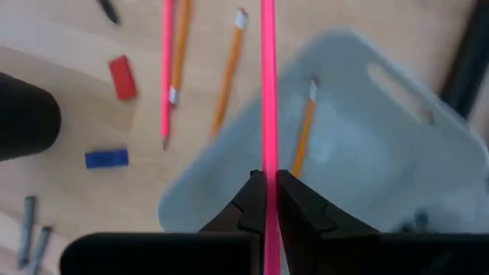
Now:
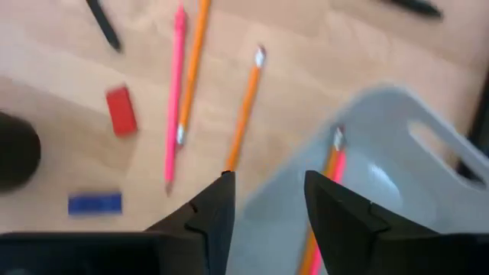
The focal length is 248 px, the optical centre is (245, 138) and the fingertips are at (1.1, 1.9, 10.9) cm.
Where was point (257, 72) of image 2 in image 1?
[240, 33]
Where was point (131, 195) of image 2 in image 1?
[134, 149]
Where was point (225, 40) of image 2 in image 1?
[209, 6]
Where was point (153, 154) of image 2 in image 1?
[151, 114]
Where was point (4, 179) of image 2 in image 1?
[36, 143]
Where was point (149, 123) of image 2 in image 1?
[146, 87]
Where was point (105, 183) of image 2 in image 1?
[113, 141]
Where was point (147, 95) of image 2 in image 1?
[143, 63]
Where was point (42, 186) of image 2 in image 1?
[63, 145]
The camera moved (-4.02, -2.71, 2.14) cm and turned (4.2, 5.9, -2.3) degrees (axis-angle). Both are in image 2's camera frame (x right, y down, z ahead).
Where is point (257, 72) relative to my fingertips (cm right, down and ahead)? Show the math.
Match in image 1: (240, 33)
Lens distortion: small
With the camera's turn undone = (240, 33) rotated by (-4.2, -5.9, 2.3) degrees = (219, 53)
Parallax in x = 219 - 257 = -38 px
Pixels from centre = 219 - 245 = -26 px
Depth = (focal length * move right - pixels from centre * move ahead) / parallax = (248 * (-4.02) - (-26) * 2.14) / (-38) = (-996.96 - (-55.64)) / (-38) = -941.32 / (-38) = 24.8 cm
Right of the camera = (x - centre x) * depth / focal length = (257 - 245) * 24.8 / 248 = 1.2 cm
Down from the camera = (y - centre y) * depth / focal length = (72 - 138) * 24.8 / 248 = -6.6 cm
Offset = (right, down, depth) - fingertips = (1.2, -6.6, 24.8) - (1.1, 1.9, 10.9) = (0.1, -8.5, 13.9) cm
Between the fingers? no
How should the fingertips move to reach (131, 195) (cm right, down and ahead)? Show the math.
Match in image 1: (134, 149)
Lens distortion: small
With the camera's turn undone = (134, 149) rotated by (-4.2, -5.9, 2.3) degrees = (100, 163)
Parallax in y = 163 - 195 = -32 px
Pixels from centre = 163 - 138 = 25 px
Depth = (focal length * move down - pixels from centre * move ahead) / parallax = (248 * (-2.71) - 25 * 2.14) / (-32) = (-672.08 - 53.5) / (-32) = -725.58 / (-32) = 22.7 cm
Right of the camera: about -10.6 cm
Down from the camera: about 5.3 cm
Offset = (right, down, depth) - fingertips = (-10.6, 5.3, 22.7) - (1.1, 1.9, 10.9) = (-11.7, 3.4, 11.8) cm
Between the fingers? no
